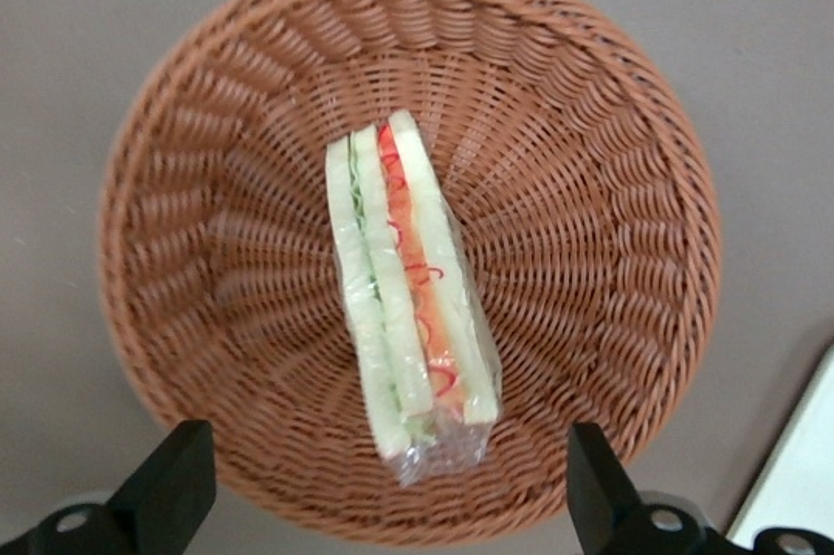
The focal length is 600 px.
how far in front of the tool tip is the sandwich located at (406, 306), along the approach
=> 2.9 in
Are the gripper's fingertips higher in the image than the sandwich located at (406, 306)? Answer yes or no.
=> no
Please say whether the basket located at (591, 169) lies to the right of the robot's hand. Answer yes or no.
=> yes
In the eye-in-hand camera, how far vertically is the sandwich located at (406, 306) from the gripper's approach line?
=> 0.6 in up
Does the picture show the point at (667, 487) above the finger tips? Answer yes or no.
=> no
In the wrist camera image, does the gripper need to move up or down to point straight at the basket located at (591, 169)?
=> up
